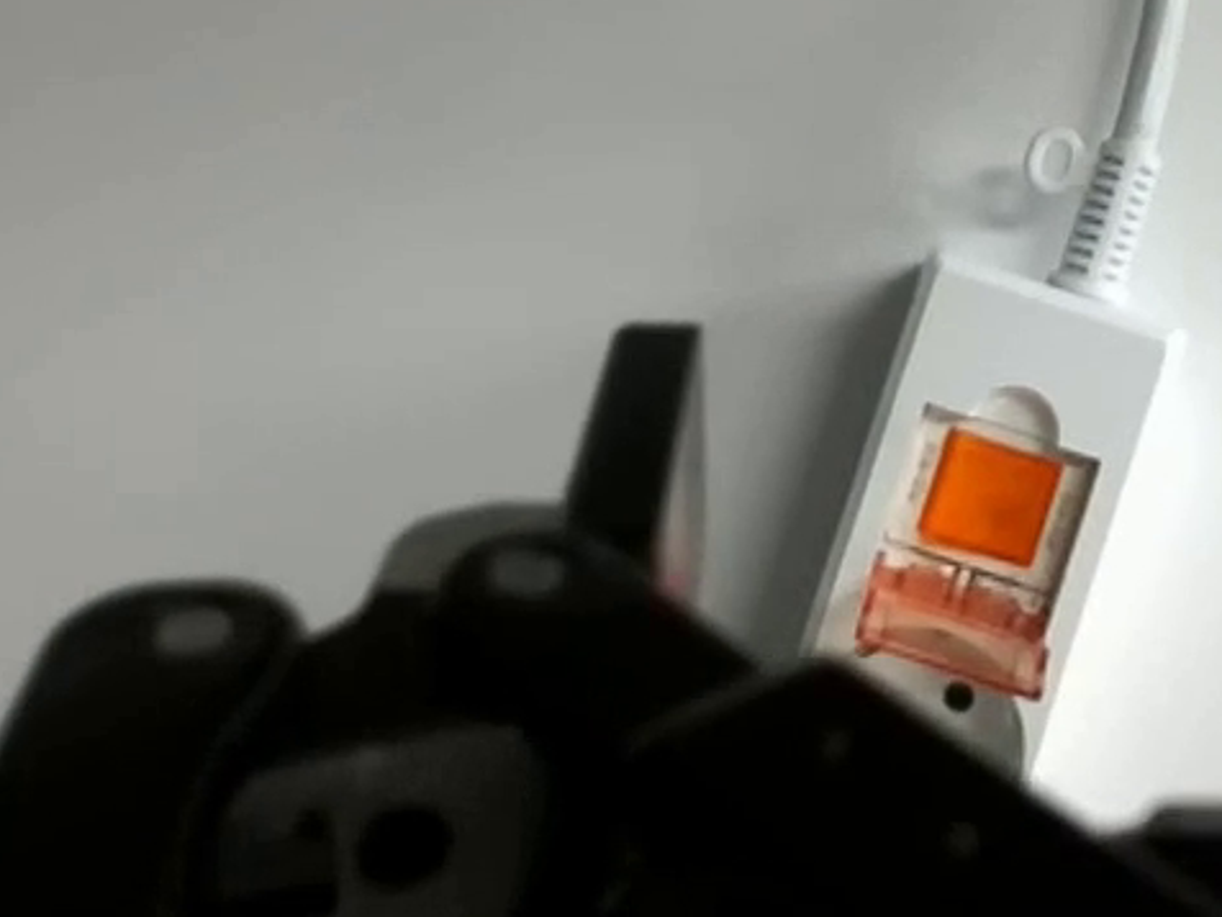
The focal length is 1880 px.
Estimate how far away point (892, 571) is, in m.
0.349
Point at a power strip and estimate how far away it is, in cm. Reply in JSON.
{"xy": [1030, 360], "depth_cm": 35.0}
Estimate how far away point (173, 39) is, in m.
0.381
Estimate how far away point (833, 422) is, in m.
0.372
